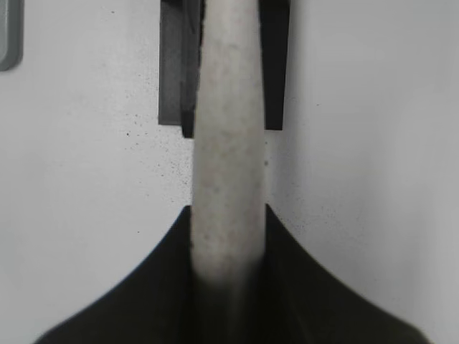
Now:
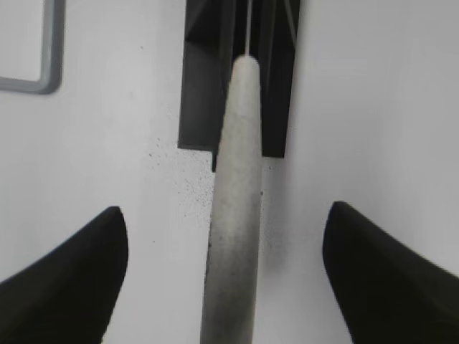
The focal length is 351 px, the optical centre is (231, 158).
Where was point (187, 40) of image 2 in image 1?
[164, 1]
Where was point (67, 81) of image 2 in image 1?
[28, 53]
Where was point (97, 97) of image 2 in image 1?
[64, 69]
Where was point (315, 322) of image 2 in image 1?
hidden
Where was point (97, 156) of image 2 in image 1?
[68, 138]
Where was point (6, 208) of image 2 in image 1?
out of view
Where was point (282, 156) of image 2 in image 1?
[281, 128]
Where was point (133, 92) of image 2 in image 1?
[104, 62]
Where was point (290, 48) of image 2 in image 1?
[282, 1]
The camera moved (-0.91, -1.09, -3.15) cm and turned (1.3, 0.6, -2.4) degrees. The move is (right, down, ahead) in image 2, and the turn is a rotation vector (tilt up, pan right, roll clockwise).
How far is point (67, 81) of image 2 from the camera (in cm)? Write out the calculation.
Match in image 1: (28, 53)
Lens distortion: small
With the camera's turn undone = (28, 53) rotated by (-1.3, -0.6, 2.4) degrees = (29, 53)
Shift in x = 29 − 67 = -38 px
Pixels from centre = 29 − 231 = -202 px
Depth = (focal length × move right − pixels from centre × move ahead) / shift = (351 × (-0.91) − (-202) × (-3.15)) / (-38) = (-319.41 − 636.3) / (-38) = -955.71 / (-38) = 25.2 cm
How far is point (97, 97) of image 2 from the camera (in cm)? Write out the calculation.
Match in image 1: (64, 69)
Lens distortion: small
With the camera's turn undone = (64, 69) rotated by (-1.3, -0.6, 2.4) degrees = (64, 70)
Shift in x = 64 − 97 = -33 px
Pixels from centre = 64 − 231 = -167 px
Depth = (focal length × move right − pixels from centre × move ahead) / shift = (351 × (-0.91) − (-167) × (-3.15)) / (-33) = (-319.41 − 526.05) / (-33) = -845.46 / (-33) = 25.6 cm
